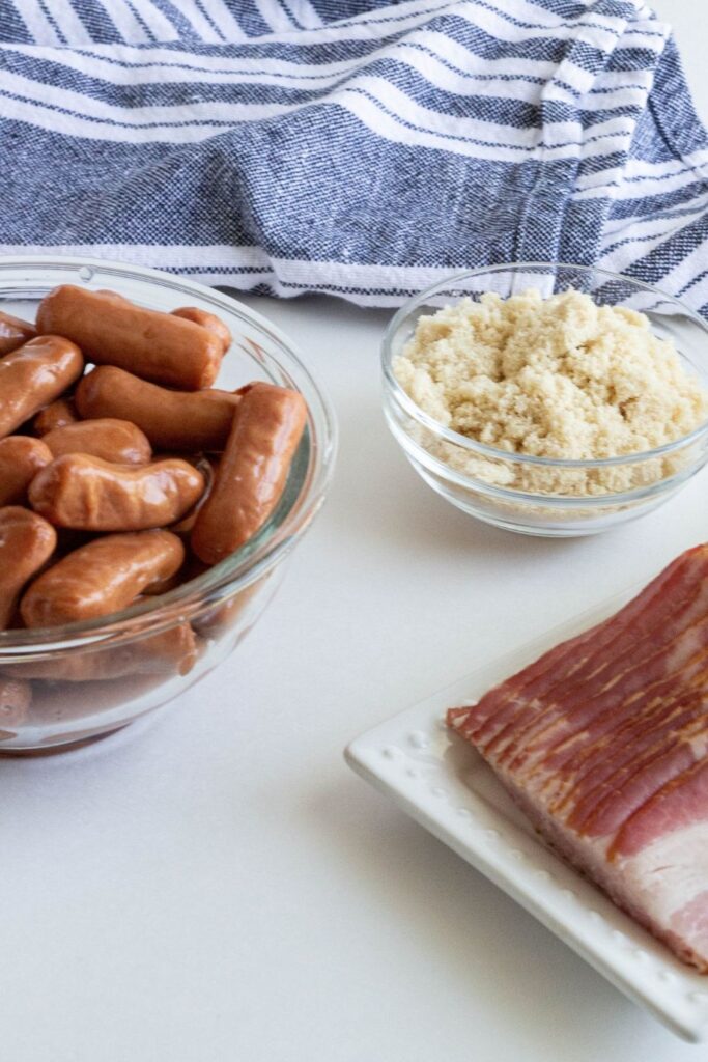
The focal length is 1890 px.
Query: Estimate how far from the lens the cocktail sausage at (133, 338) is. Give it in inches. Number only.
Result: 19.6
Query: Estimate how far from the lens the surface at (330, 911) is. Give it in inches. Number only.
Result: 18.5
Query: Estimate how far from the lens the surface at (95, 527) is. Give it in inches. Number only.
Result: 17.9
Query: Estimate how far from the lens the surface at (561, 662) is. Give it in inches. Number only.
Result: 19.4
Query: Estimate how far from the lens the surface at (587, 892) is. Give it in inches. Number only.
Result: 17.9
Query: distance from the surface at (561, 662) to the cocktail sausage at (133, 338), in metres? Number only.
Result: 0.141
